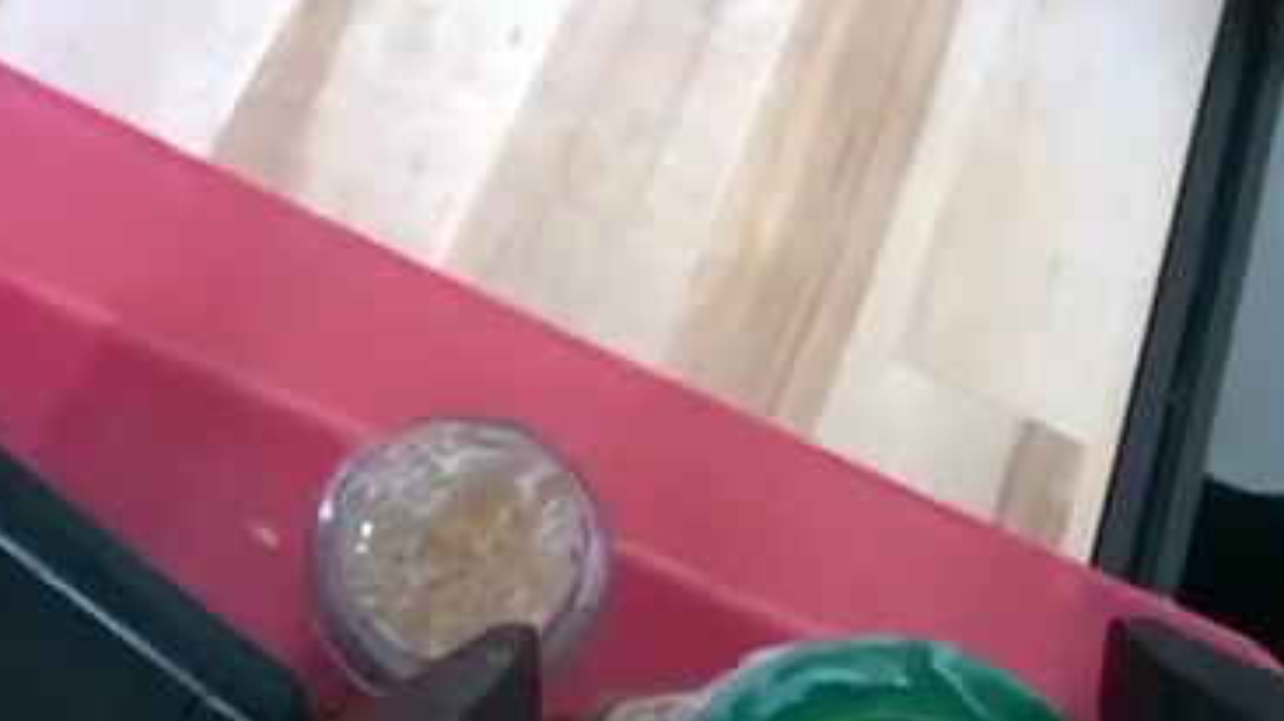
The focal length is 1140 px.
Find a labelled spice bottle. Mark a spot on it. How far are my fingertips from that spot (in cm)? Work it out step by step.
Where the fingertips would meet: at (825, 666), depth ~ 11.0 cm
Labelled spice bottle: at (456, 551), depth ~ 13.5 cm
Ahead = object depth - fingertip depth = 13.5 - 11.0 = 2.5 cm
Right of the fingertips ~ -4.1 cm
Down from the fingertips ~ -0.9 cm
Distance = sqrt(ahead**2 + right**2 + down**2) = sqrt(2.5**2 + (-4.1)**2 + (-0.9)**2) = 4.9 cm
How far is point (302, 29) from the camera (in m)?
0.21
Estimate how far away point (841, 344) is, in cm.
22.5
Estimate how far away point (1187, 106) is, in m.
0.26
